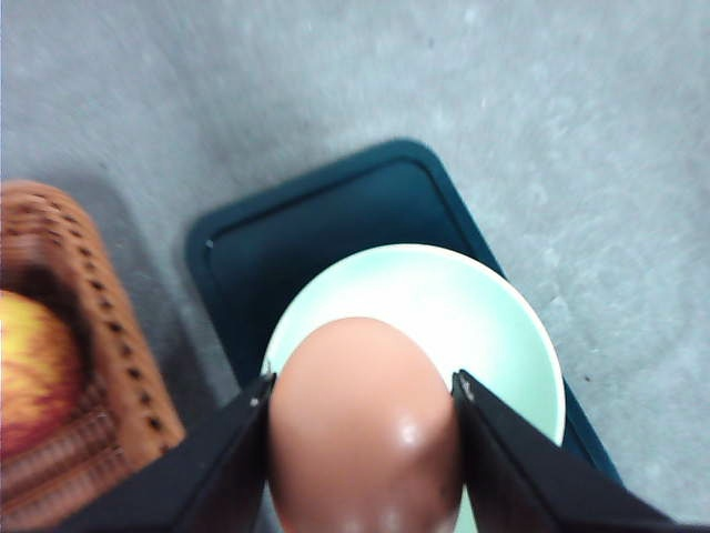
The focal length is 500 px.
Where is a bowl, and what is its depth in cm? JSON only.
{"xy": [478, 322], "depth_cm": 26.5}
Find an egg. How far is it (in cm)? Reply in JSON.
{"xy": [364, 428], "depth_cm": 9.8}
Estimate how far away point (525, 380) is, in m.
0.245
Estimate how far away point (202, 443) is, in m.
0.092
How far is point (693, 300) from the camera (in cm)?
32.0
